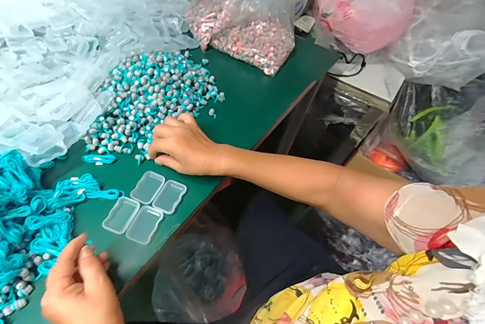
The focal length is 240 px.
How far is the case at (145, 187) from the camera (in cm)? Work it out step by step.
Edge pixels: (157, 173), (138, 201)
Real size ≈ 5.5 cm
Apparent size = sqrt((157 - 138)^2 + (201 - 173)^2) = 34 px
Depth = focal length * real size / apparent size = 240 * 5.5 / 34 = 38.8 cm
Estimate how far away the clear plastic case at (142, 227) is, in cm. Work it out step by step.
Edge pixels: (154, 208), (134, 242)
Real size ≈ 5.8 cm
Apparent size = sqrt((154 - 134)^2 + (242 - 208)^2) = 39 px
Depth = focal length * real size / apparent size = 240 * 5.8 / 39 = 35.7 cm
